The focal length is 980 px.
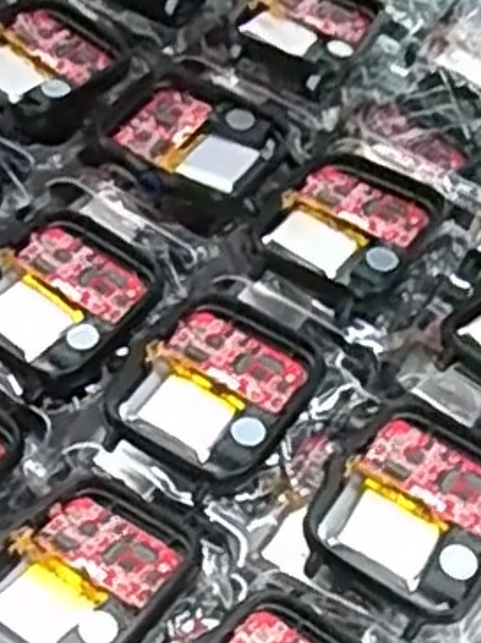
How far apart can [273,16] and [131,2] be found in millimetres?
40

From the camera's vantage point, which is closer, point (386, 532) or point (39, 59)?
point (386, 532)

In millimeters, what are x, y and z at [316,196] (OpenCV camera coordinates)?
(18, -30, 251)

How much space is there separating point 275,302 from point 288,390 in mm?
25

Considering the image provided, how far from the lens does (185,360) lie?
0.723 ft

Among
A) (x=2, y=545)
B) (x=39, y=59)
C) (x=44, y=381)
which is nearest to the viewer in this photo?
(x=2, y=545)

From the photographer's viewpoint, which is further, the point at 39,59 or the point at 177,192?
the point at 39,59

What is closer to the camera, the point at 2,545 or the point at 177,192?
the point at 2,545

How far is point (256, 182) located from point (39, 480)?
9.4 cm

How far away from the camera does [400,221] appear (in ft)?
0.81

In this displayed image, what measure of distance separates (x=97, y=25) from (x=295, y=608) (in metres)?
0.18

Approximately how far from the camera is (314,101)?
10.92 inches

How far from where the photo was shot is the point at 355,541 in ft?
0.65

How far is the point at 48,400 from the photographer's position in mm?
216

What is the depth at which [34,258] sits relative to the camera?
0.24 meters

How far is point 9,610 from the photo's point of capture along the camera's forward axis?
0.19m

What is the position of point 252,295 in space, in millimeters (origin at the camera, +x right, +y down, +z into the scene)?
(3, -6, 234)

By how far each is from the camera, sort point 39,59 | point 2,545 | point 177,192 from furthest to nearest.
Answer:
point 39,59 > point 177,192 > point 2,545

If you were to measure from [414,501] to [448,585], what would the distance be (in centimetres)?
2.0

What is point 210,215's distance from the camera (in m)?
0.25

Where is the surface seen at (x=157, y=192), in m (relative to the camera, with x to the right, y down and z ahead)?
(-0.021, -0.031, 0.248)

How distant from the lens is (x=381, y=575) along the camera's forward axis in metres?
0.19
